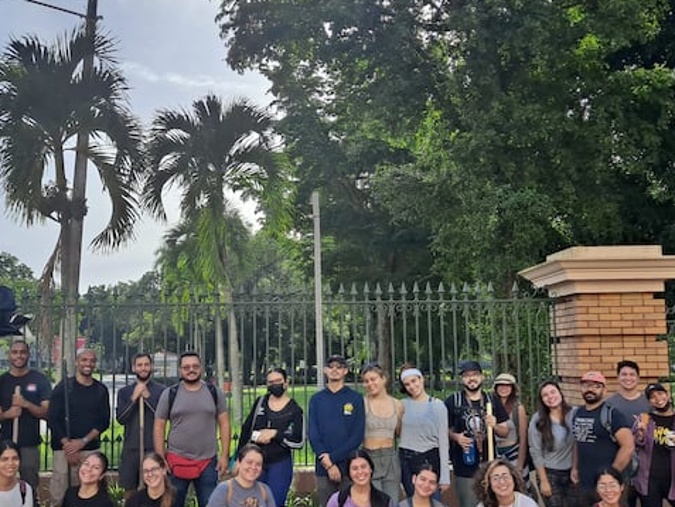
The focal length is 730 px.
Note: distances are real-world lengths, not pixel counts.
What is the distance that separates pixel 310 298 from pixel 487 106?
274 inches

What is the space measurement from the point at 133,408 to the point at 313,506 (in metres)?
2.07

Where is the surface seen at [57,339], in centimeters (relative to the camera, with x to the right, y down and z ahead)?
(-338, 103, 858)

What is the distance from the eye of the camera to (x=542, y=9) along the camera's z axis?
12.2m

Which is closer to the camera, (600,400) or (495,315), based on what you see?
(600,400)

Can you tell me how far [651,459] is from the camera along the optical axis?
19.0 feet

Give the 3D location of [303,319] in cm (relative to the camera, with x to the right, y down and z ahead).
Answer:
(-36, 69, 753)

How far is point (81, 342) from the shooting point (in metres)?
8.27

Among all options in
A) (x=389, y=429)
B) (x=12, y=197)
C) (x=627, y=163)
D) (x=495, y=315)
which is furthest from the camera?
(x=627, y=163)

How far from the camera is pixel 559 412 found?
19.2 ft

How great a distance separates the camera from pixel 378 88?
45.7ft

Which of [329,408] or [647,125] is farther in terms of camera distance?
[647,125]

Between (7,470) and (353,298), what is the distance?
377 centimetres

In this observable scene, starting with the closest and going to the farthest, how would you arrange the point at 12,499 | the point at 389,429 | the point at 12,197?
the point at 12,499, the point at 389,429, the point at 12,197

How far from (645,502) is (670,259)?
2443 mm

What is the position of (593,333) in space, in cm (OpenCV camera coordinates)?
(249, 78, 719)

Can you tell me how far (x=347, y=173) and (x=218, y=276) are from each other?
28.0 feet

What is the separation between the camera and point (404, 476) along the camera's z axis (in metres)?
5.84

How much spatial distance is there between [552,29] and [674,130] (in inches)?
139

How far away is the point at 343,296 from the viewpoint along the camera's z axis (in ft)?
24.9

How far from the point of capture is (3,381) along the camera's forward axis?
19.3 ft

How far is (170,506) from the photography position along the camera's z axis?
5163 millimetres

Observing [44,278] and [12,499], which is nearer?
[12,499]
